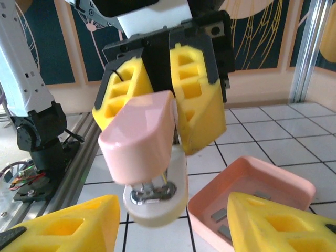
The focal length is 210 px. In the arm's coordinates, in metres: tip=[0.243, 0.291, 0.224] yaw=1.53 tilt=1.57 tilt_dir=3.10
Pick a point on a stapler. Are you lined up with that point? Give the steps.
Stapler: at (139, 138)
Where the gripper would land, going straight down: (172, 204)
Gap right in the image ~ -0.009 m
Gap up in the image ~ -0.013 m (as if seen from straight overhead; perspective puts the point's pixel above the landing spot)
Image right, in the arm's axes = (cos(yaw), sin(yaw)) = (cos(1.53), sin(1.53)) = (0.041, 0.999)
Image up, in the arm's axes = (-sin(yaw), cos(yaw)) = (-0.999, 0.041)
Move = gap right * image right + gap up * image up = -0.009 * (0.041, 0.999) + (-0.013) * (-0.999, 0.041) = (0.013, -0.010) m
New position = tip + move = (0.243, 0.291) + (0.013, -0.010) = (0.256, 0.281) m
Distance to move = sqrt(0.013**2 + (-0.010)**2) = 0.016 m
Lined up (within 0.02 m)? 0.016 < 0.02, so yes
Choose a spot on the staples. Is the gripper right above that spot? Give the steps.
Staples: at (219, 214)
Where the gripper would land, going straight down: (172, 204)
Gap right in the image ~ 0.075 m
Gap up in the image ~ 0.168 m (as if seen from straight overhead; perspective puts the point's pixel below the landing spot)
Image right, in the arm's axes = (cos(yaw), sin(yaw)) = (cos(1.53), sin(1.53)) = (0.041, 0.999)
Image up, in the arm's axes = (-sin(yaw), cos(yaw)) = (-0.999, 0.041)
Move = gap right * image right + gap up * image up = 0.075 * (0.041, 0.999) + 0.168 * (-0.999, 0.041) = (-0.165, 0.082) m
New position = tip + move = (0.243, 0.291) + (-0.165, 0.082) = (0.078, 0.373) m
Distance to move = sqrt((-0.165)**2 + 0.082**2) = 0.184 m
Lined up (within 0.02 m)? 0.184 >= 0.02, so no
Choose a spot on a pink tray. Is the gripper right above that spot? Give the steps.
Pink tray: at (294, 183)
Where the gripper would land, going straight down: (172, 204)
Gap right in the image ~ 0.206 m
Gap up in the image ~ 0.201 m
Image right, in the arm's axes = (cos(yaw), sin(yaw)) = (cos(1.53), sin(1.53)) = (0.041, 0.999)
Image up, in the arm's axes = (-sin(yaw), cos(yaw)) = (-0.999, 0.041)
Move = gap right * image right + gap up * image up = 0.206 * (0.041, 0.999) + 0.201 * (-0.999, 0.041) = (-0.192, 0.214) m
New position = tip + move = (0.243, 0.291) + (-0.192, 0.214) = (0.051, 0.505) m
Distance to move = sqrt((-0.192)**2 + 0.214**2) = 0.288 m
Lined up (within 0.02 m)? 0.288 >= 0.02, so no
